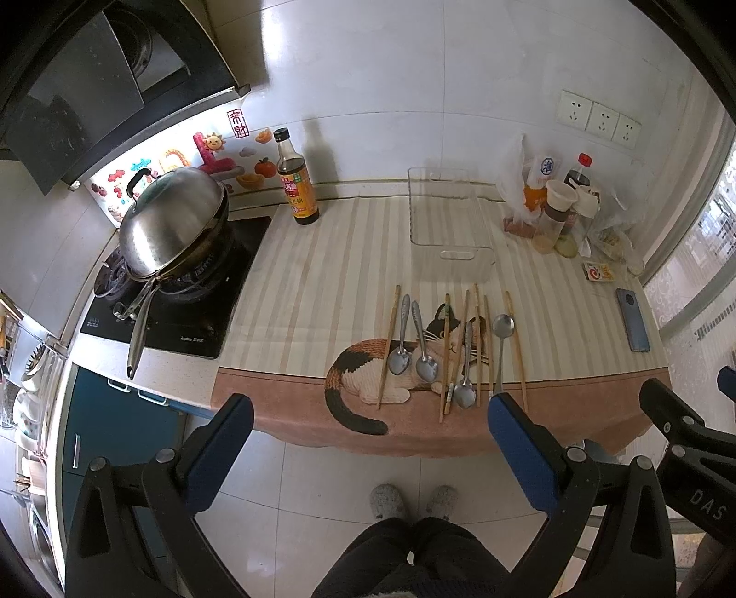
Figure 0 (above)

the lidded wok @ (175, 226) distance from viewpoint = 43.4 cm
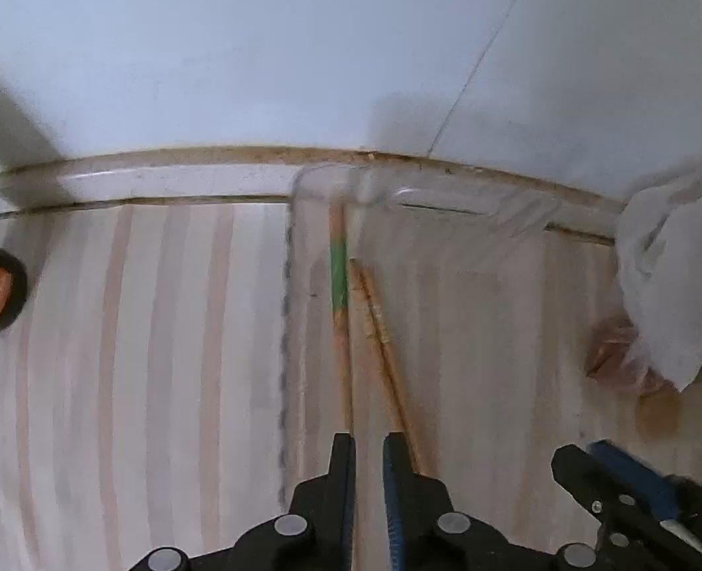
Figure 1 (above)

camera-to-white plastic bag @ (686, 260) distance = 17.6 cm
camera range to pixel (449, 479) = 25.0 cm
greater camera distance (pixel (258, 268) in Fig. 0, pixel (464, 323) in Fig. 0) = pixel (258, 268) in Fig. 0
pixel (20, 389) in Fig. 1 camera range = 23.1 cm
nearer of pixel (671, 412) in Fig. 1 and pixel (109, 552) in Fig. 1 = pixel (109, 552) in Fig. 1
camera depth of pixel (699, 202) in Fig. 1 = 17.1 cm
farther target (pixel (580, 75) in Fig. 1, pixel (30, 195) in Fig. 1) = pixel (30, 195) in Fig. 1
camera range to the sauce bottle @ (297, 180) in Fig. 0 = 54.5 cm
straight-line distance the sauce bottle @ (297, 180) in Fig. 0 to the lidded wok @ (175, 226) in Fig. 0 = 27.5 cm
